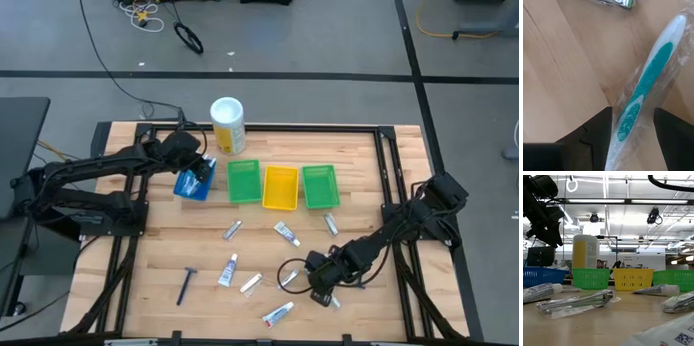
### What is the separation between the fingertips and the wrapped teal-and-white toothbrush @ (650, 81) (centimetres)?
Approx. 2.9 cm.

